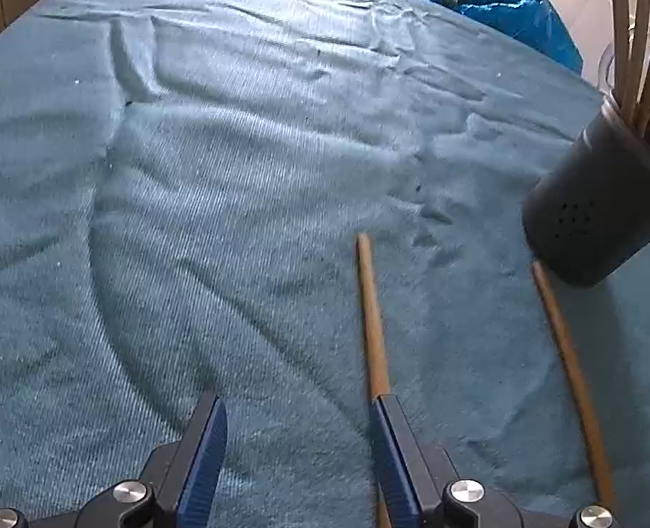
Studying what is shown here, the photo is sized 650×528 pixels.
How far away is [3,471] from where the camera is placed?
0.354 ft

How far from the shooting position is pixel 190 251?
0.179 m

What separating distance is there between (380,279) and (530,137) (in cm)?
22.6

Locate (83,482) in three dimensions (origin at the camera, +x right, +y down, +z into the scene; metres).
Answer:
(-0.079, 0.071, 0.117)

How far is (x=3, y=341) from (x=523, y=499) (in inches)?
8.82

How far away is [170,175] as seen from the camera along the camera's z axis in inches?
7.81

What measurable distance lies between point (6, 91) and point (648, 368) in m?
0.443

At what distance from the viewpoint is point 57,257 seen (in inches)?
6.23

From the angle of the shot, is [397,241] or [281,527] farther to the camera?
[397,241]

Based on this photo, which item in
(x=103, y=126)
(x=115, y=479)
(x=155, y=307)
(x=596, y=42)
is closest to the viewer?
(x=115, y=479)

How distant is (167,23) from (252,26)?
0.064 metres

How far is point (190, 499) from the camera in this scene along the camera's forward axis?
74 millimetres

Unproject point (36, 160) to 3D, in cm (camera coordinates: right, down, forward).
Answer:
(-14.1, -5.4, 18.0)

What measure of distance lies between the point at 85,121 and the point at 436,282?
20.1 cm

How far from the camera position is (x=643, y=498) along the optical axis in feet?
0.579

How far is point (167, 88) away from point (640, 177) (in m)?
0.263

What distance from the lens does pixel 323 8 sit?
1.163 feet

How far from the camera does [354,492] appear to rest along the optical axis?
14.4cm

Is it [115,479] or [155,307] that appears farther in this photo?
[155,307]

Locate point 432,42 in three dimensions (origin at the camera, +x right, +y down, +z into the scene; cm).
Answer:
(10.5, -21.3, 37.8)

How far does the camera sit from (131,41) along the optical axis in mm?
253

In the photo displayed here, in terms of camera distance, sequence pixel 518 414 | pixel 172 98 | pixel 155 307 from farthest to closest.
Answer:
pixel 172 98 > pixel 518 414 > pixel 155 307

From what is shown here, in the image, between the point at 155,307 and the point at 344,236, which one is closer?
the point at 155,307
